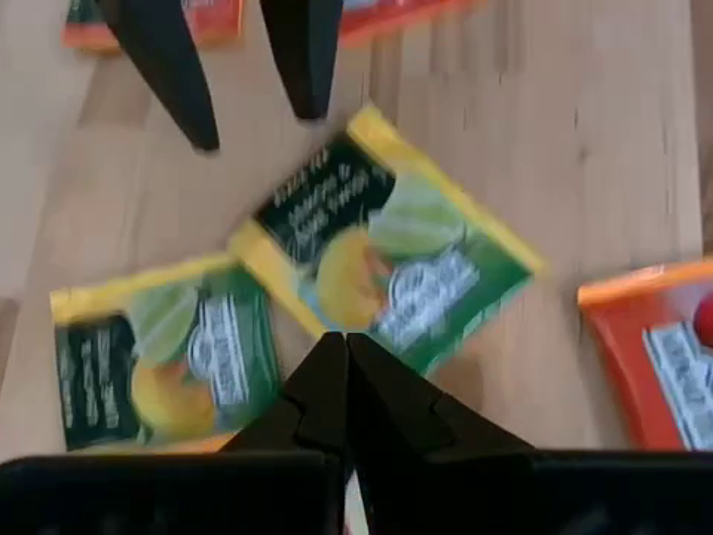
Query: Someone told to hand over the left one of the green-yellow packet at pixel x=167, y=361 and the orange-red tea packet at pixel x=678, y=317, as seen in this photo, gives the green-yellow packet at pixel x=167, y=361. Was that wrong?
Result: No
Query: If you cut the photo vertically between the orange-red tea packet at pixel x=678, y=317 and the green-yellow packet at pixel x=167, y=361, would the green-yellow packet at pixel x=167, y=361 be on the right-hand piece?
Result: No
